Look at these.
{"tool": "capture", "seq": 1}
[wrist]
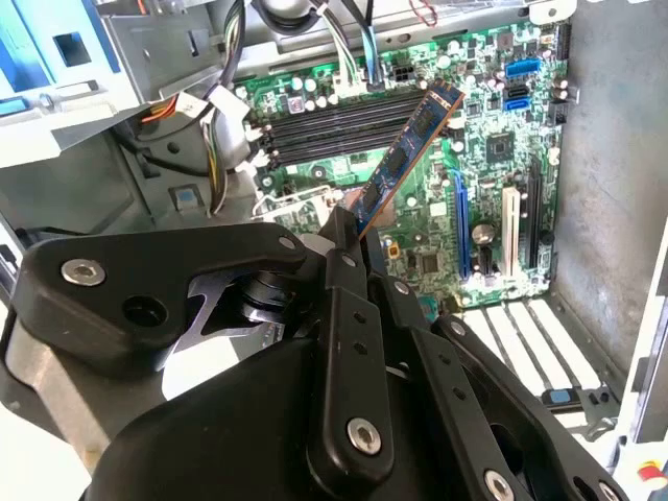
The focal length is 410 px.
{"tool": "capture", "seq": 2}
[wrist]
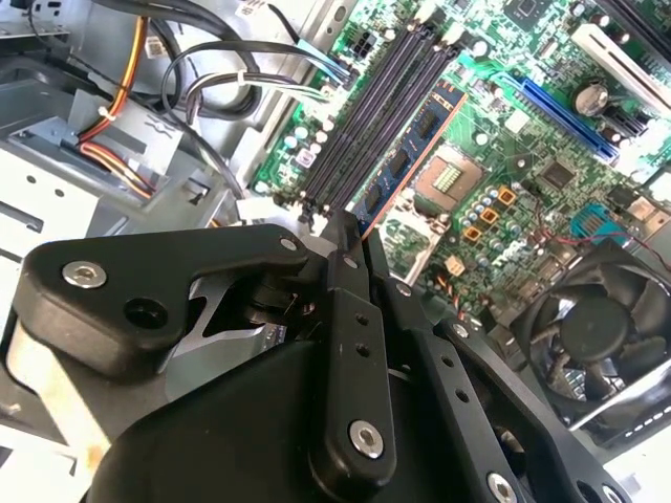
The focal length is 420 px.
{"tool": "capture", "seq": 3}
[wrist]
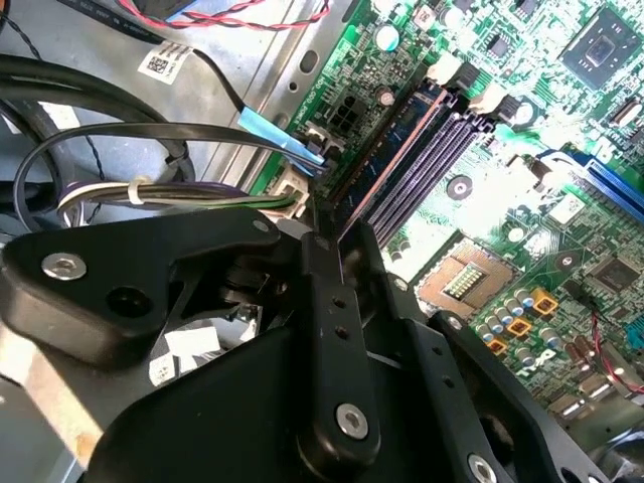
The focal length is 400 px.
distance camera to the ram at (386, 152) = 14.7 cm
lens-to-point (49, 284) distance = 6.2 cm
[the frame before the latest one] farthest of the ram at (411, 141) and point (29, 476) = point (29, 476)
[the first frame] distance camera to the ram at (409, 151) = 14.9 cm
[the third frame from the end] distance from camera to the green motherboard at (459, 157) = 33.3 cm
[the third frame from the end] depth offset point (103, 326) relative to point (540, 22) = -9.8 cm
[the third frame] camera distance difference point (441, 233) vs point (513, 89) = 3.5 cm
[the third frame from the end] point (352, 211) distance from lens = 16.4 cm
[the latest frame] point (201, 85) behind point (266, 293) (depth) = 6.2 cm
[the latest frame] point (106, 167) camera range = 19.0 cm
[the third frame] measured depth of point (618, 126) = 16.7 cm
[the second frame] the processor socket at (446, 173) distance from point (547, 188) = 7.9 cm
